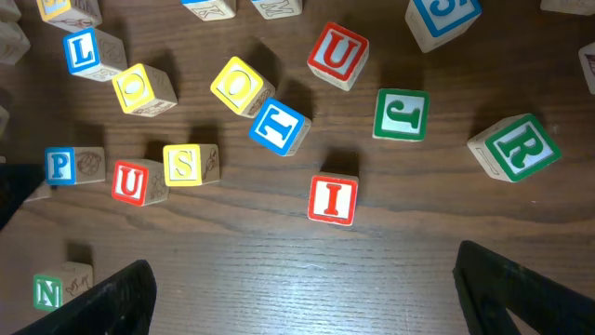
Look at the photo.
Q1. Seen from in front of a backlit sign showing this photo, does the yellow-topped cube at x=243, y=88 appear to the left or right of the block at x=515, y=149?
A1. Left

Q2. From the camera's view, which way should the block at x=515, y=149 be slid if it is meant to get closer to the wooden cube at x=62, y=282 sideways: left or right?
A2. Left

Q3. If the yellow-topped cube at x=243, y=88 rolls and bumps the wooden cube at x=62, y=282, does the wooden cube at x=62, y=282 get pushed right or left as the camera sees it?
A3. Left

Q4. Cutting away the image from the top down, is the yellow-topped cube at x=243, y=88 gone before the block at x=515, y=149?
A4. Yes

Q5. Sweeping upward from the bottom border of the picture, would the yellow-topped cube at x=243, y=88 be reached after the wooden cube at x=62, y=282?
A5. Yes

